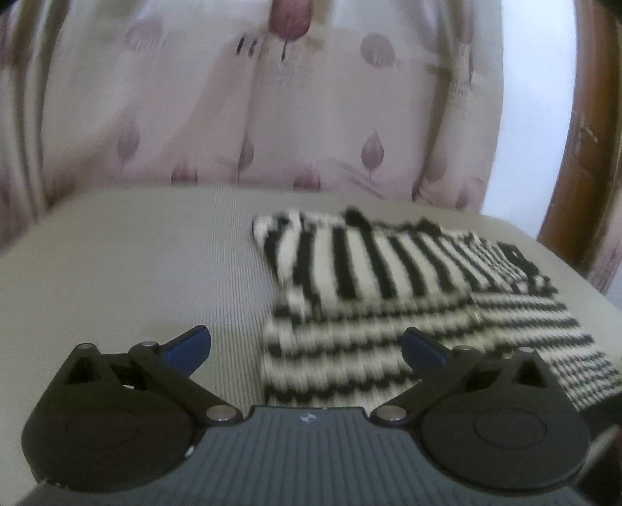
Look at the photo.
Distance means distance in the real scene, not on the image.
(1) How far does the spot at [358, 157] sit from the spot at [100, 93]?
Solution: 0.572 m
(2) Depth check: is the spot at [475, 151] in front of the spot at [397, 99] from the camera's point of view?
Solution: no
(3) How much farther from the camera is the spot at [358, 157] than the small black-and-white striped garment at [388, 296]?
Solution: 0.312 m
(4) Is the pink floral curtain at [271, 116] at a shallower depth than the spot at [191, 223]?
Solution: no
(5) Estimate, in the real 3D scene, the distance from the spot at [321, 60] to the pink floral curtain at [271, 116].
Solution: 0.148 m
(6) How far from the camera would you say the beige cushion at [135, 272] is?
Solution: 0.284 m
